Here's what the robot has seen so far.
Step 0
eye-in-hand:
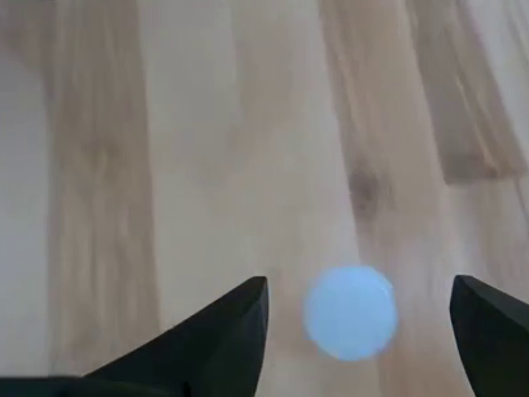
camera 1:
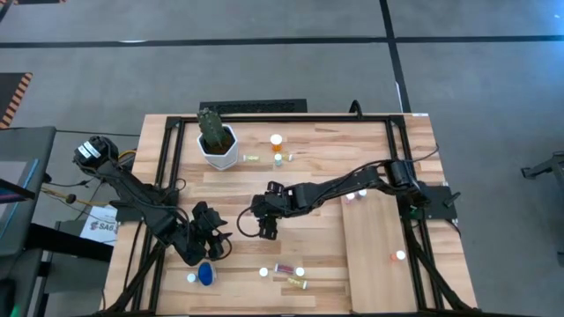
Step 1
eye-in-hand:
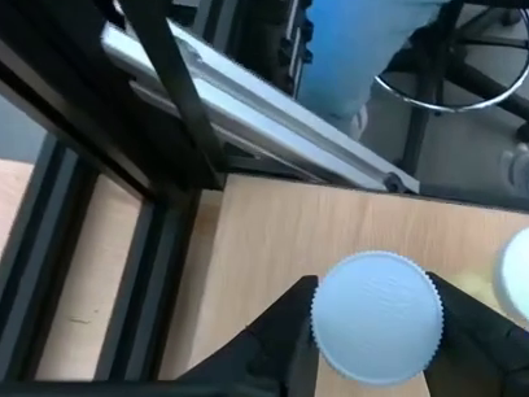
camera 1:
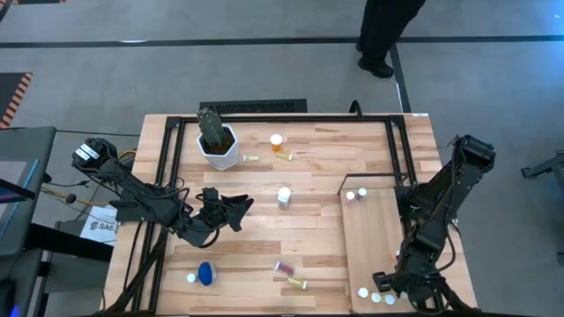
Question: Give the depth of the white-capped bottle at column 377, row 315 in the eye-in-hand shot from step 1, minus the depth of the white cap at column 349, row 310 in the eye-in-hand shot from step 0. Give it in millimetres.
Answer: -33 mm

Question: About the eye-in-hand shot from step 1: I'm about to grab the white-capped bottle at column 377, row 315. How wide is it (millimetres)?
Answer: 26 mm

